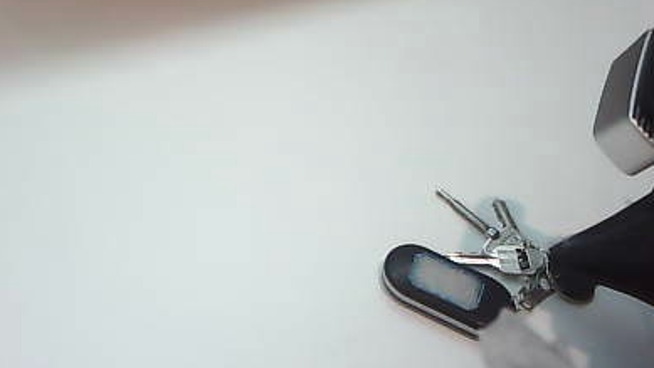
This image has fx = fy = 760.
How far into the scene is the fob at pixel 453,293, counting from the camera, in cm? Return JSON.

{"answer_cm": 39}

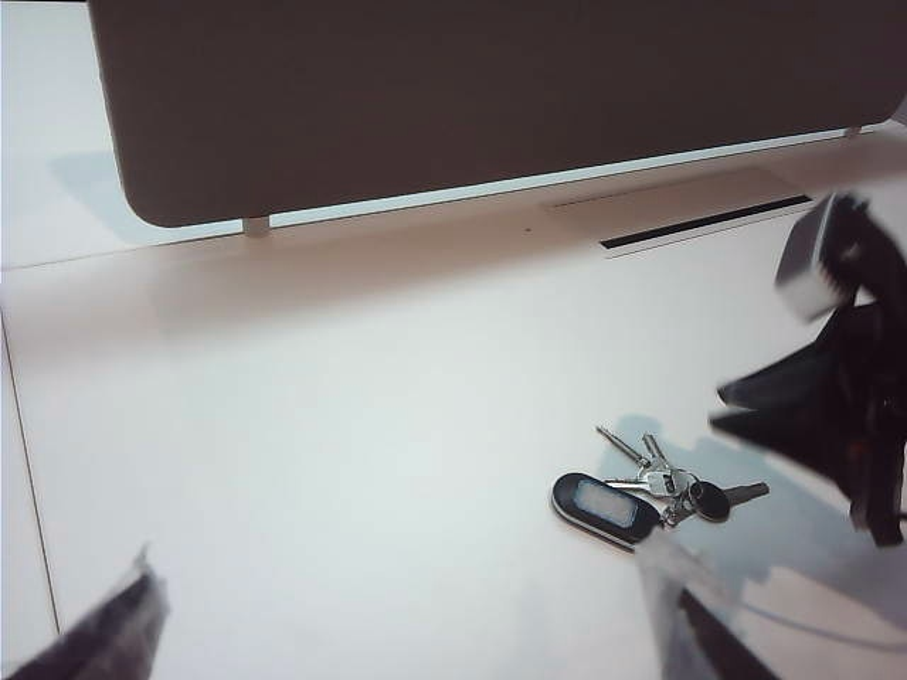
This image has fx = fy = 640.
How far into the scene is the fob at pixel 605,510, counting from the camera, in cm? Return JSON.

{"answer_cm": 39}

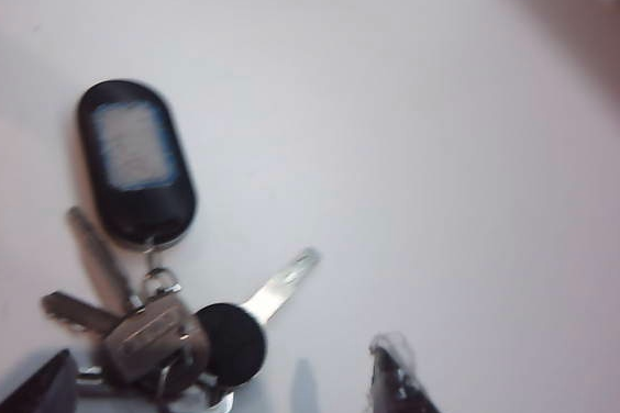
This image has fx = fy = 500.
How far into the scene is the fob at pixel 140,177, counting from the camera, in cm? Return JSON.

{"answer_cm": 18}

